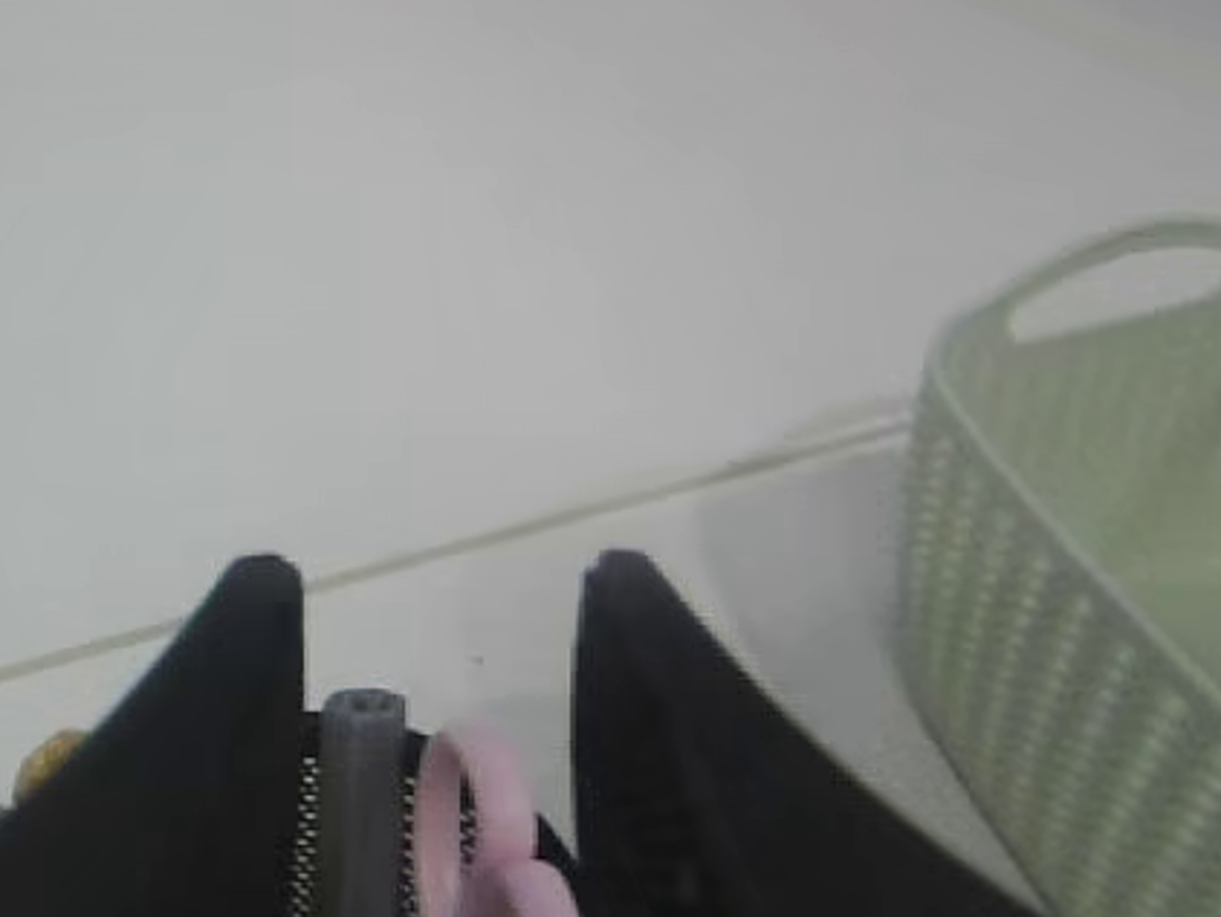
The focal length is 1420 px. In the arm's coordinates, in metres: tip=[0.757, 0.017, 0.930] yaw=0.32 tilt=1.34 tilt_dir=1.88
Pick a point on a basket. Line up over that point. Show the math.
Basket: at (1124, 481)
Going straight down, the gripper lands: below the picture
Gap right in the picture ≈ 0.184 m
Gap up in the picture ≈ 0.193 m
Picture right, in the arm's axes = (cos(yaw), sin(yaw)) = (cos(0.32), sin(0.32)) = (0.949, 0.315)
Picture up, in the arm's axes = (-sin(yaw), cos(yaw)) = (-0.315, 0.949)
Move = gap right × picture right + gap up × picture up = 0.184 × (0.949, 0.315) + 0.193 × (-0.315, 0.949) = (0.114, 0.241) m
Goal = tip + move = (0.757, 0.017) + (0.114, 0.241) = (0.871, 0.258) m
Distance to move = √(0.114² + 0.241²) = 0.267 m
Already lined up (within 0.02 m)? 0.267 ≥ 0.02, so no
